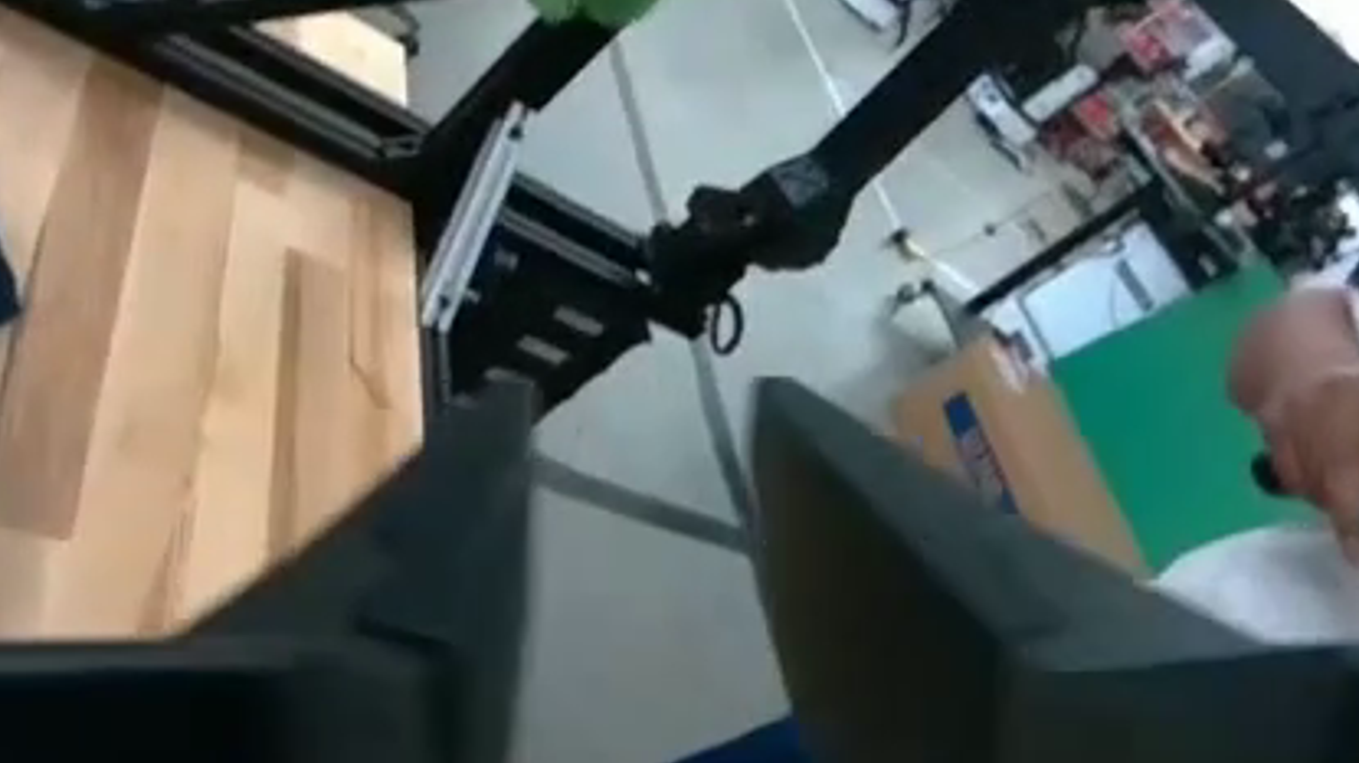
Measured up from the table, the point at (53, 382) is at 0.000 m.
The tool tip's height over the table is 0.359 m.
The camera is 0.418 m above the table.
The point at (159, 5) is 0.042 m above the table.
